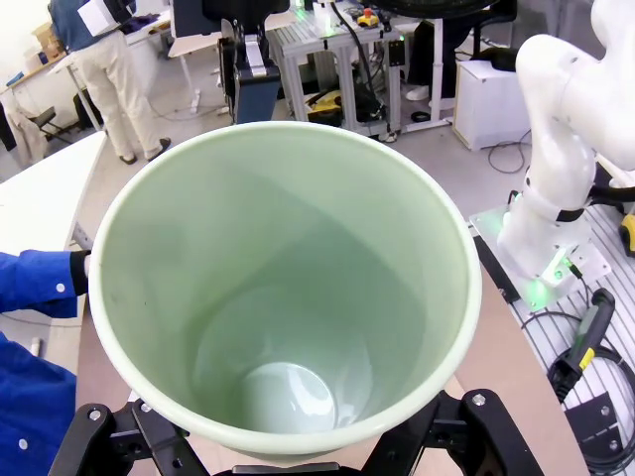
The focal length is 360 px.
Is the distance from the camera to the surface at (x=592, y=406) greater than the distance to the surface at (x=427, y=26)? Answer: no
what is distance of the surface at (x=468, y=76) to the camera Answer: 1.70 meters
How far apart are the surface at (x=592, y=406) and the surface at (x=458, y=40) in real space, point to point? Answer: 2.18 meters
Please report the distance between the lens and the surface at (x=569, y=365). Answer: 0.43 meters
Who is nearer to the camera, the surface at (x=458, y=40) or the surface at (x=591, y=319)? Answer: the surface at (x=591, y=319)
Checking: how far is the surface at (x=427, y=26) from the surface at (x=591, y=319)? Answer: 2.00 meters
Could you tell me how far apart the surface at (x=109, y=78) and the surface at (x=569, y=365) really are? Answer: 2.44 meters
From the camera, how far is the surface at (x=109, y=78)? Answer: 1.80 meters
